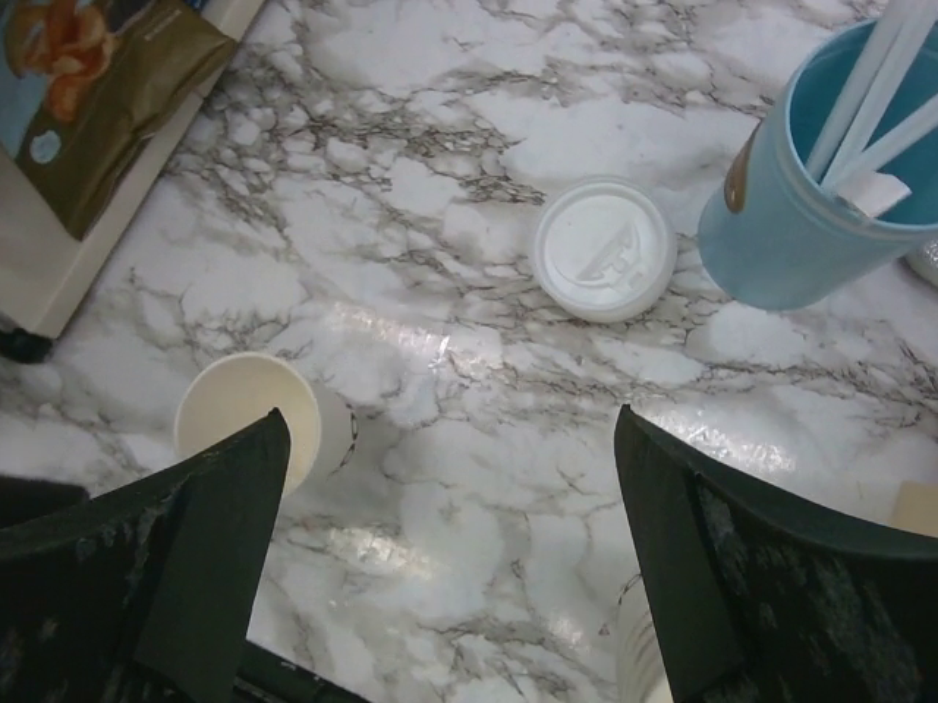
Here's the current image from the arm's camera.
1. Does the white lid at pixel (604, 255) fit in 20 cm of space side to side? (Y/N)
Y
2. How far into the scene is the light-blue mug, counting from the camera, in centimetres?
approx. 30.5 cm
